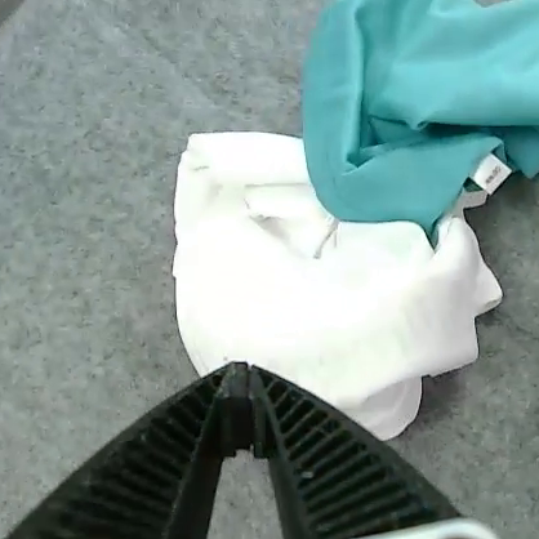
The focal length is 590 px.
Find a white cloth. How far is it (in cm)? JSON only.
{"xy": [351, 308], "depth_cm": 25.8}
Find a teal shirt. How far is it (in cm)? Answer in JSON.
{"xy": [428, 81], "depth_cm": 26.3}
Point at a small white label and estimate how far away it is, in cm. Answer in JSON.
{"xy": [491, 172], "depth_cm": 26.0}
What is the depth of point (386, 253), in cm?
26.6
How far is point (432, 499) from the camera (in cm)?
8.4
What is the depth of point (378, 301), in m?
0.26
